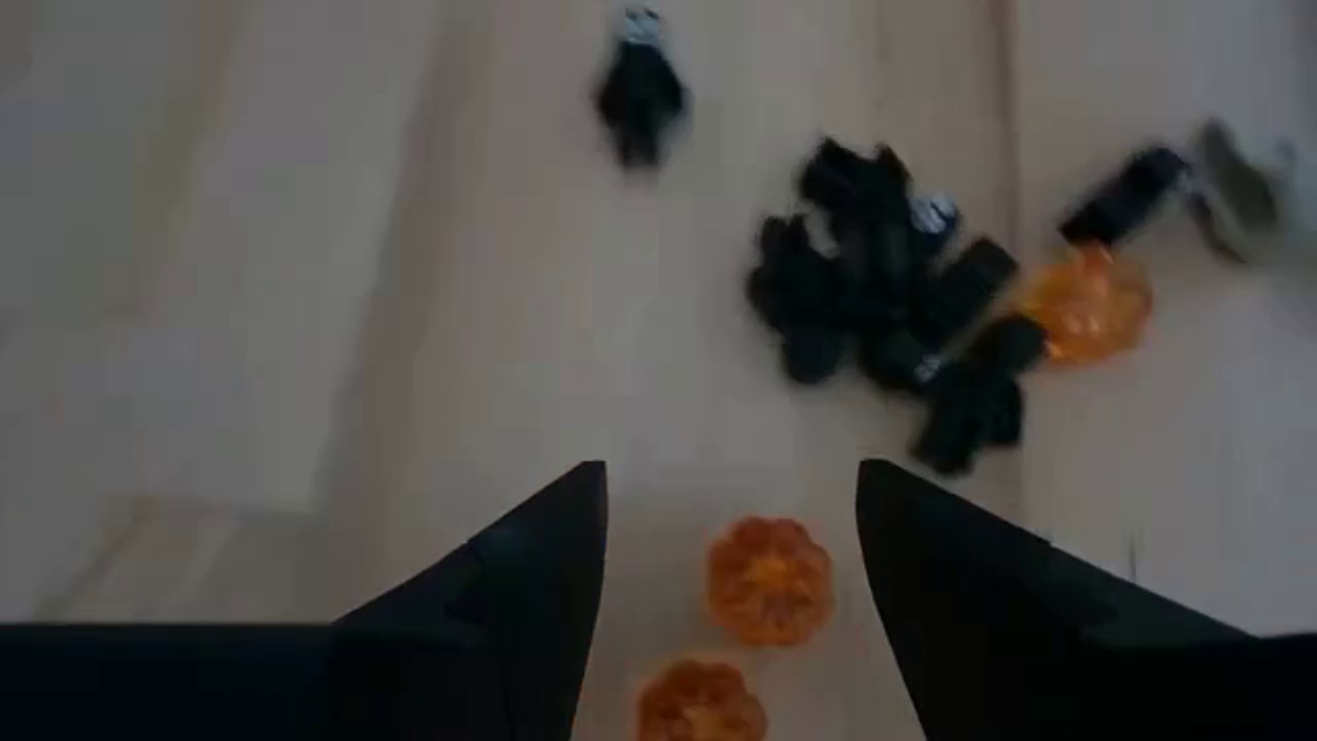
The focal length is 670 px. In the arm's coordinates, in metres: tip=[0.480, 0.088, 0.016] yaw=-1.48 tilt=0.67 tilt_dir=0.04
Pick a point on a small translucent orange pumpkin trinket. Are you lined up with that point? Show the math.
Small translucent orange pumpkin trinket: pixel (770, 579)
Going straight down, the gripper lands at: (707, 505)
Error right in the picture ≈ 0.011 m
Error up in the picture ≈ -0.014 m
Picture right, in the arm's axes = (cos(yaw), sin(yaw)) = (cos(-1.48), sin(-1.48)) = (0.091, -0.996)
Picture up, in the arm's axes = (-sin(yaw), cos(yaw)) = (0.996, 0.091)
Move = error right * picture right + error up * picture up = 0.011 * (0.091, -0.996) + (-0.014) * (0.996, 0.091) = (-0.013, -0.012) m
Target = tip + move = (0.480, 0.088) + (-0.013, -0.012) = (0.467, 0.076) m
Distance to move = sqrt((-0.013)^2 + (-0.012)^2) = 0.018 m
Lined up (within 0.02 m)? 0.018 < 0.02, so yes
